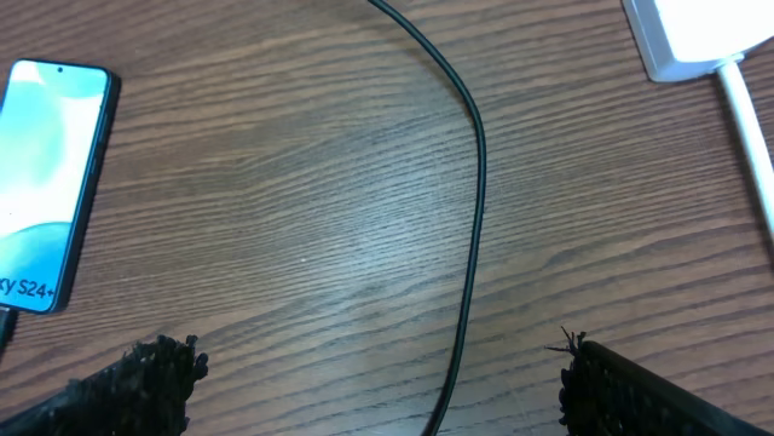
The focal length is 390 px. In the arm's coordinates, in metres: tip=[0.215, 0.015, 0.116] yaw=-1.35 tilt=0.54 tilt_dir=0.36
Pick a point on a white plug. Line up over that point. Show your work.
White plug: at (697, 35)
Going straight down, the gripper lands at: (403, 303)
Gap right in the picture ≈ 0.147 m
Gap up in the picture ≈ 0.135 m
Picture right, in the arm's axes = (cos(yaw), sin(yaw)) = (cos(-1.35), sin(-1.35)) = (0.219, -0.976)
Picture up, in the arm's axes = (-sin(yaw), cos(yaw)) = (0.976, 0.219)
Move = gap right * picture right + gap up * picture up = 0.147 * (0.219, -0.976) + 0.135 * (0.976, 0.219) = (0.164, -0.114) m
Goal = tip + move = (0.215, 0.015) + (0.164, -0.114) = (0.379, -0.099) m
Length of the move = sqrt(0.164^2 + (-0.114)^2) = 0.200 m
Lined up to begin with (within 0.02 m)? 0.200 >= 0.02, so no
